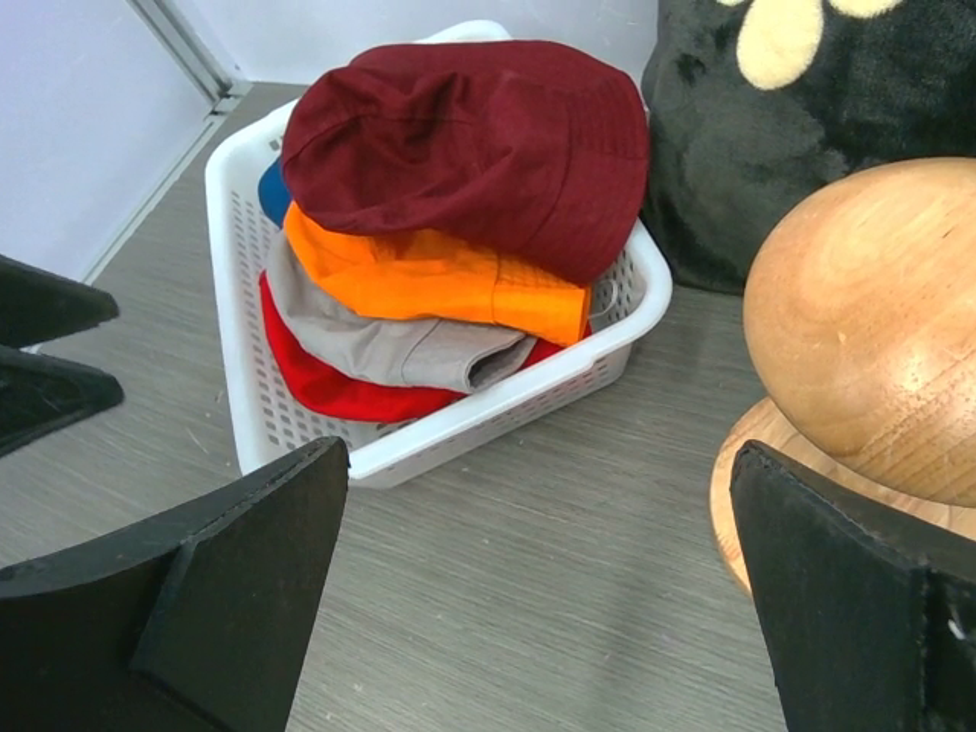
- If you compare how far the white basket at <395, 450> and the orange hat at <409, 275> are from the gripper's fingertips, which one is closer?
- The white basket.
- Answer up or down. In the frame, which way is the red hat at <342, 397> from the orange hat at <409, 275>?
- Down.
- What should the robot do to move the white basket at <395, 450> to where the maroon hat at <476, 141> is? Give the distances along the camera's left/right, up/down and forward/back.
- Right 0.039 metres; up 0.179 metres; forward 0.039 metres.
